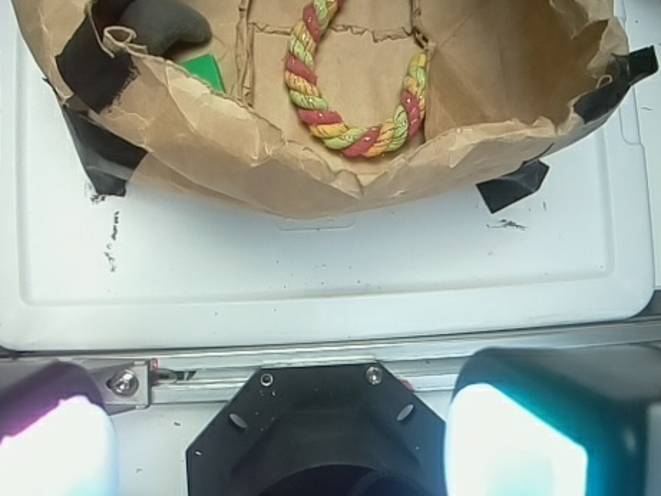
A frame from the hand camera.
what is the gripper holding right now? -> nothing
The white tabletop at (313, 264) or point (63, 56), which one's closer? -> Point (63, 56).
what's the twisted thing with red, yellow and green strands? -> a piece of rope
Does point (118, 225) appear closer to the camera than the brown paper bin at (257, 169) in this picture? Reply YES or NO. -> NO.
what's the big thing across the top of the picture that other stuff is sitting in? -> an open brown paper bag
